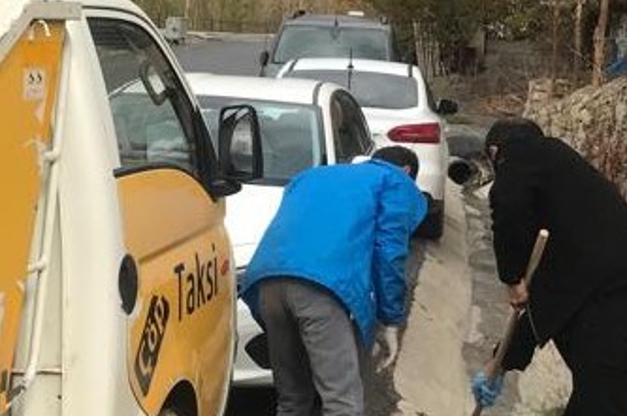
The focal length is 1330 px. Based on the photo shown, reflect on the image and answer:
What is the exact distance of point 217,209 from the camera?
5.36 m

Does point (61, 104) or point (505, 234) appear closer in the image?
point (61, 104)

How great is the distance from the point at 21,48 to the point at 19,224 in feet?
1.54

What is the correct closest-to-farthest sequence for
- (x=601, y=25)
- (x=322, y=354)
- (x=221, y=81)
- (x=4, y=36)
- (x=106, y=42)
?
(x=4, y=36) < (x=106, y=42) < (x=322, y=354) < (x=221, y=81) < (x=601, y=25)

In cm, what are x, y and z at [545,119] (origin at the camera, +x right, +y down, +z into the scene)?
(345, -132, 2058)

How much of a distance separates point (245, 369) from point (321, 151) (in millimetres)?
2293

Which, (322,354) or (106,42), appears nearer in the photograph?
(106,42)

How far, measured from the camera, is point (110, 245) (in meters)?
3.84

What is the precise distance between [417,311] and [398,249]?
4812mm

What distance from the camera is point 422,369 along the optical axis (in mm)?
8706

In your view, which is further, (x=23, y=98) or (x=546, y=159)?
(x=546, y=159)

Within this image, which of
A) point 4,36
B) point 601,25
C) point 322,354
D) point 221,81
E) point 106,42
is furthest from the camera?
point 601,25

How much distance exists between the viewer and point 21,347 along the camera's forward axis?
11.9 feet

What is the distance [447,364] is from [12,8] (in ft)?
19.6

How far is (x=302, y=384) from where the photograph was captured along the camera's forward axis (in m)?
5.54

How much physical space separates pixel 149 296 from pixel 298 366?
139 centimetres

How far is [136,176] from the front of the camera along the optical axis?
425 centimetres

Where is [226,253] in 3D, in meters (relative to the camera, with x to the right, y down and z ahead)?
(-0.36, 0.19, 5.48)

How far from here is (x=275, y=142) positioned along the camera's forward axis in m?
9.02

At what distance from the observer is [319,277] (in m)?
5.18

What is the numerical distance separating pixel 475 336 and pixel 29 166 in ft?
22.2

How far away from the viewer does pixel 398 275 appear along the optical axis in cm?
540

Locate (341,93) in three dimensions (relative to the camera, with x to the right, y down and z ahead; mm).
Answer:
(201, -844, 9937)
